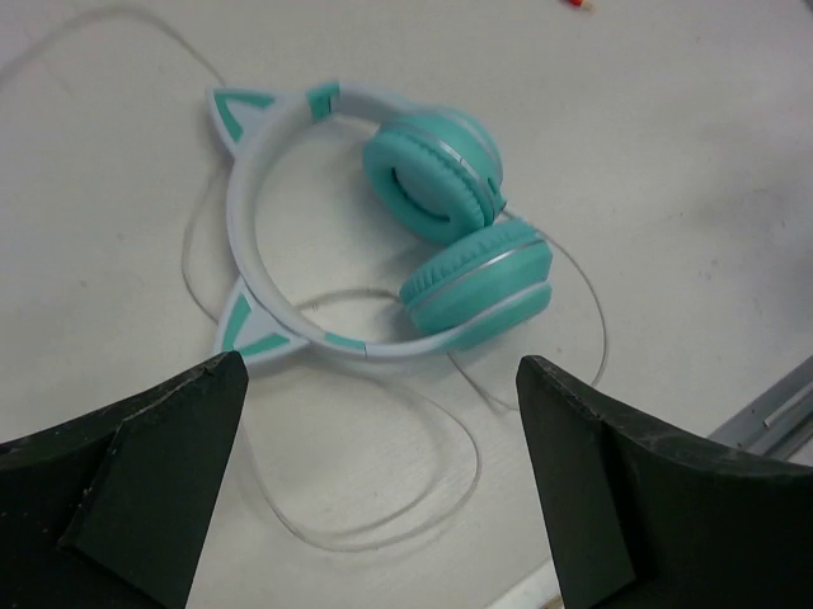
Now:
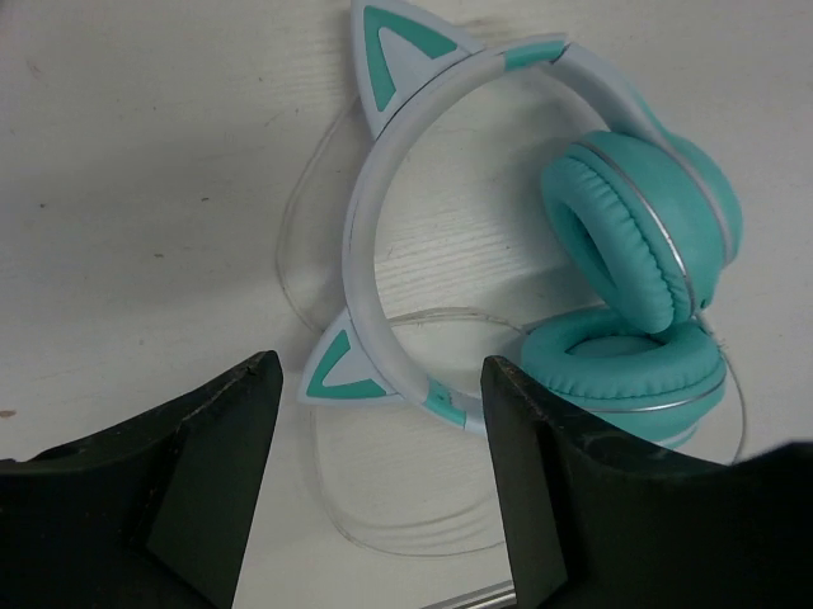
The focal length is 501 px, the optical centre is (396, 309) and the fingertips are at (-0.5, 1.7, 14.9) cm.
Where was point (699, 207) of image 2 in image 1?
[468, 137]
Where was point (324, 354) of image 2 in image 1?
[228, 320]
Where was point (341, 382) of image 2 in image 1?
[248, 342]
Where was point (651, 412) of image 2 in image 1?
[492, 265]
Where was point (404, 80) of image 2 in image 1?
[247, 122]
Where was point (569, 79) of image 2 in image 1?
[354, 108]
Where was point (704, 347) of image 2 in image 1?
[515, 223]
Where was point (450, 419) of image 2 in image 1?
[349, 345]
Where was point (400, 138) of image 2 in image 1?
[255, 156]
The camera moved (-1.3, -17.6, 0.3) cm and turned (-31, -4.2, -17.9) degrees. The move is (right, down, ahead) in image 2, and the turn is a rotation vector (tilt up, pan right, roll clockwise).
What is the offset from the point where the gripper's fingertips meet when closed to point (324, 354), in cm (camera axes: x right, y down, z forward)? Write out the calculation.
Same point in image 1: (228, 320)
Lens distortion: small
Corrected for the turn = (228, 320) rotated by (31, 4.2, 17.9) degrees = (295, -29)
Shift in y = -29 - 354 = -383 px
Pixels from centre = -29 - 309 = -338 px
Depth = (focal length * move down - pixels from centre * move ahead) / shift = (501 * (-17.6) - (-338) * 0.3) / (-383) = (-8817.6 - (-101.4)) / (-383) = -8716.2 / (-383) = 22.8 cm
Right of the camera = (x - centre x) * depth / focal length = (324 - 396) * 22.8 / 501 = -3.3 cm
Down from the camera = (y - centre y) * depth / focal length = (354 - 309) * 22.8 / 501 = 2.0 cm
Offset = (right, down, depth) - fingertips = (-3.3, 2.0, 22.8) - (-0.5, 1.7, 14.9) = (-2.8, 0.3, 7.9) cm
Between the fingers? no
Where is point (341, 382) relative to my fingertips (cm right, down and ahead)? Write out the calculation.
Same point in image 1: (248, 342)
Lens distortion: small
Corrected for the turn = (248, 342) rotated by (31, 4.2, 17.9) degrees = (312, 7)
Shift in y = 7 - 382 = -375 px
Pixels from centre = 7 - 309 = -302 px
Depth = (focal length * move down - pixels from centre * move ahead) / shift = (501 * (-17.6) - (-302) * 0.3) / (-375) = (-8817.6 - (-90.6)) / (-375) = -8727 / (-375) = 23.3 cm
Right of the camera = (x - centre x) * depth / focal length = (341 - 396) * 23.3 / 501 = -2.6 cm
Down from the camera = (y - centre y) * depth / focal length = (382 - 309) * 23.3 / 501 = 3.4 cm
Offset = (right, down, depth) - fingertips = (-2.6, 3.4, 23.3) - (-0.5, 1.7, 14.9) = (-2.1, 1.7, 8.4) cm
Between the fingers? no
